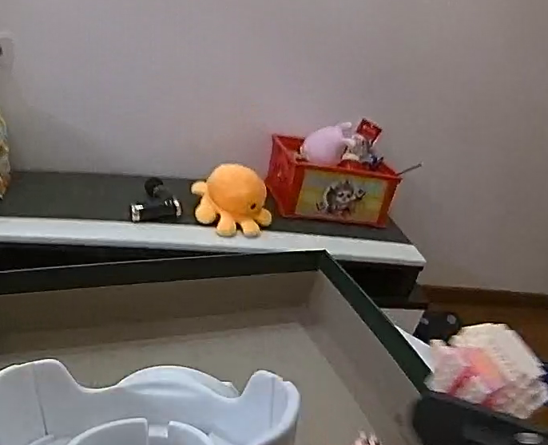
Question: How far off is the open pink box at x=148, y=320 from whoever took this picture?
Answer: That's 13.7 in.

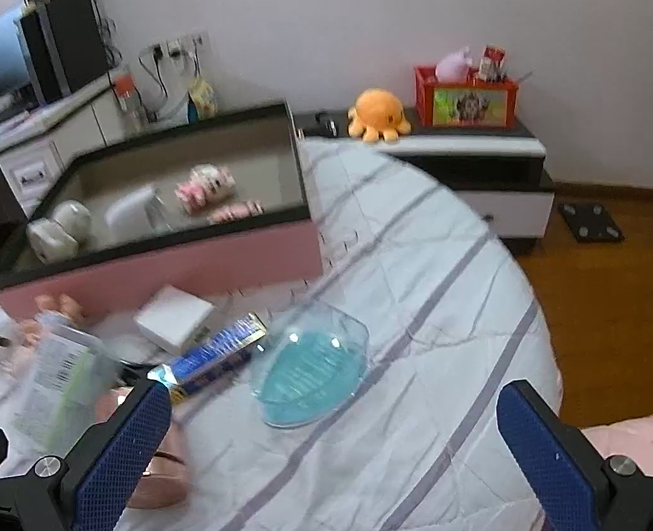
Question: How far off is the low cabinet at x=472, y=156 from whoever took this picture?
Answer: That's 42.9 in.

